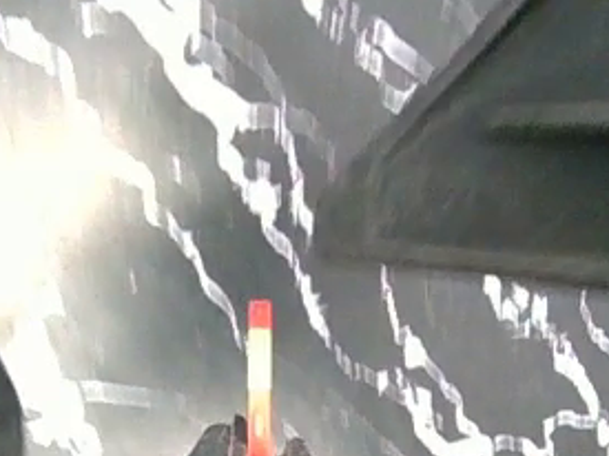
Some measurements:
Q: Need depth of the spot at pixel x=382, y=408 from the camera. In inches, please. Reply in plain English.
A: The camera is 11.9 inches from the spot at pixel x=382, y=408.
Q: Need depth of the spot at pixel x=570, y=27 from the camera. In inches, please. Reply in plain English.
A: The camera is 5.6 inches from the spot at pixel x=570, y=27.
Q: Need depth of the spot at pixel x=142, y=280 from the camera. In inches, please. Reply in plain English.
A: The camera is 10.9 inches from the spot at pixel x=142, y=280.
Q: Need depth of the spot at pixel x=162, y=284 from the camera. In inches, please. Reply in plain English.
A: The camera is 11.0 inches from the spot at pixel x=162, y=284.
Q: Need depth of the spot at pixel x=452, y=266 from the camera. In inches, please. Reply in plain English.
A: The camera is 6.0 inches from the spot at pixel x=452, y=266.
